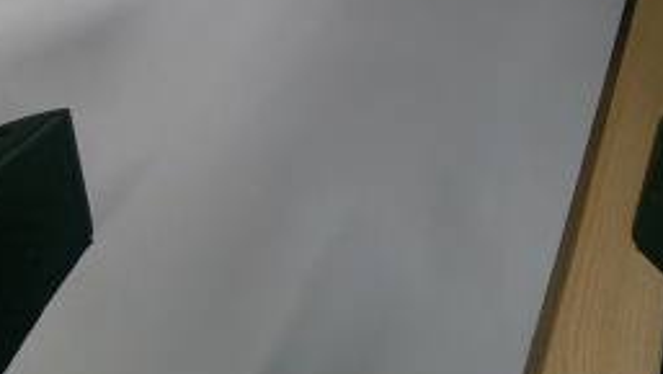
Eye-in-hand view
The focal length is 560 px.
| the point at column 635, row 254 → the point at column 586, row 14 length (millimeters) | 104 |
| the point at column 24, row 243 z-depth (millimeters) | 74 |
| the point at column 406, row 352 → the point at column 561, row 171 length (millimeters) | 78 |
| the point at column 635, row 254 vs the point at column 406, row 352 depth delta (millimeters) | 25 |
